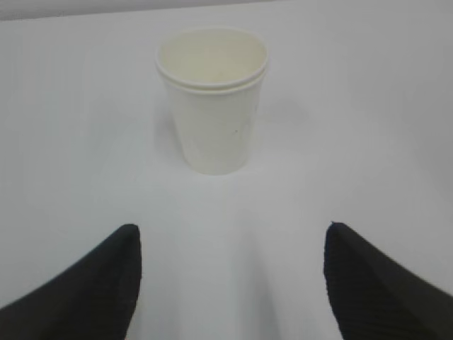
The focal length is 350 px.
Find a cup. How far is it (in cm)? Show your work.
Location: (211, 69)
Opposite edges: (211, 27), (211, 173)
Size in the image = 173 - 27 = 146 px
Actual size: about 10.4 cm
Depth = focal length * actual size / size in the image = 350 * 10.4 / 146 = 24.9 cm
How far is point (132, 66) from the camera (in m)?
0.374
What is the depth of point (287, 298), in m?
0.193
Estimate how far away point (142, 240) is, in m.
0.220
